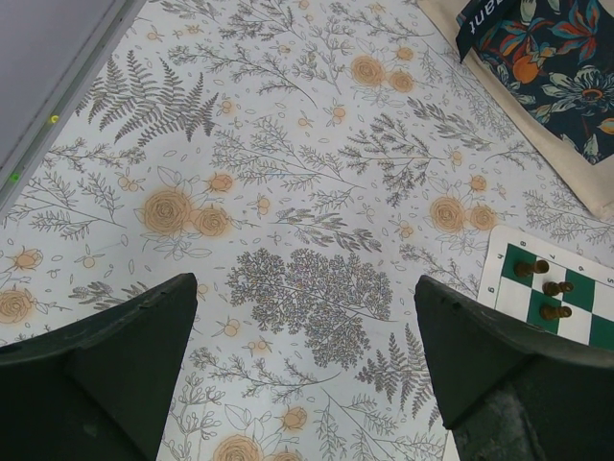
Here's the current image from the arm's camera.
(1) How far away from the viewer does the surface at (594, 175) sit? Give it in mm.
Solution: About 411 mm
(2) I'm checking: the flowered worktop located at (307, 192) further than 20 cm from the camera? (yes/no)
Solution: Yes
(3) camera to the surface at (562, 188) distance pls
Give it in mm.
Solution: About 427 mm
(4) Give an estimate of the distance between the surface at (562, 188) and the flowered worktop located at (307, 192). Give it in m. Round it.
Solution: About 0.30 m
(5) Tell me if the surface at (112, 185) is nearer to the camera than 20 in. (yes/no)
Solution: Yes
